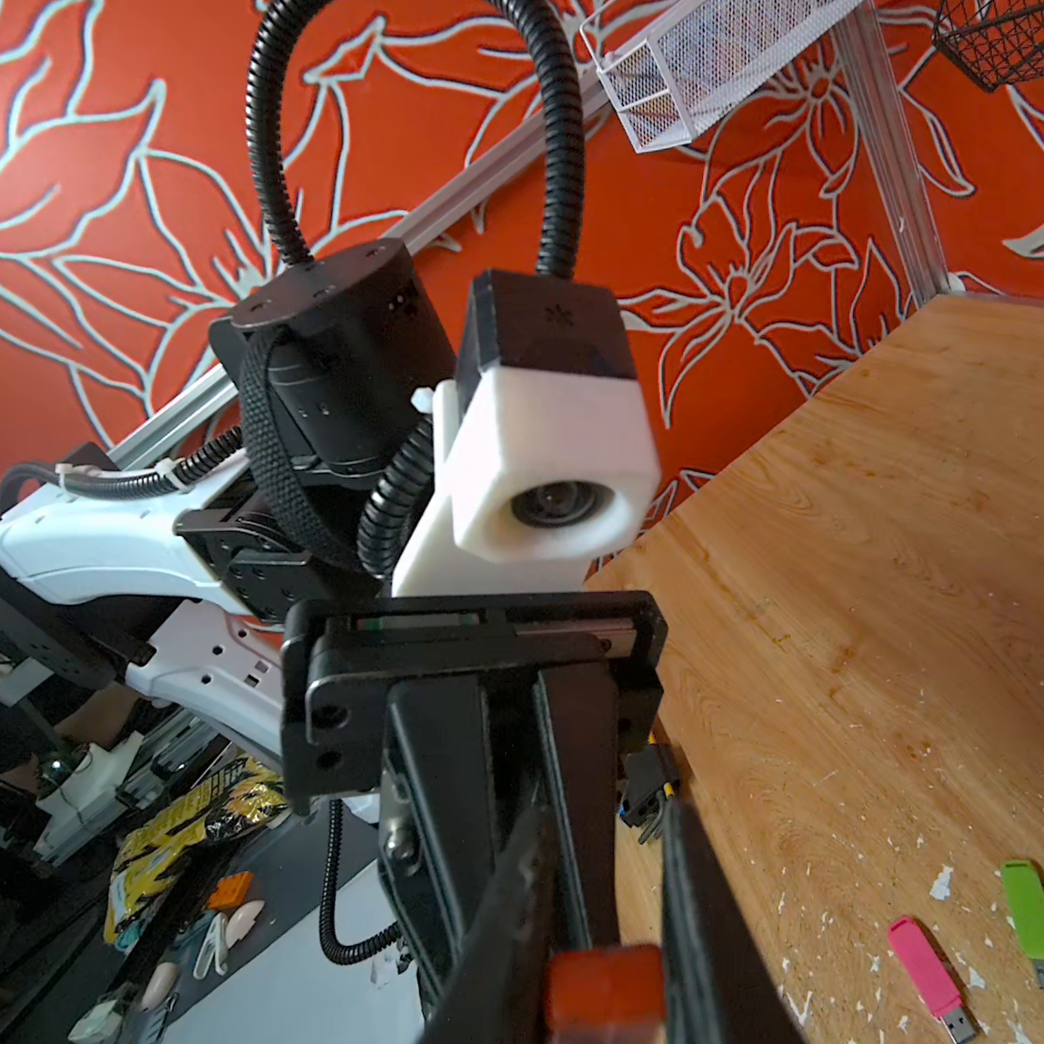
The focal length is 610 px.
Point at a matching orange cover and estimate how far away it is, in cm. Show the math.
Location: (607, 996)
Opposite edges: (546, 998), (663, 998)
Apparent size = 663 - 546 = 117 px
Actual size ≈ 1.2 cm
Depth = focal length * actual size / apparent size = 610 * 1.2 / 117 = 6.3 cm
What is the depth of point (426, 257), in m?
0.646
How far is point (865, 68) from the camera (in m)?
0.709
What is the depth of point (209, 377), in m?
0.615
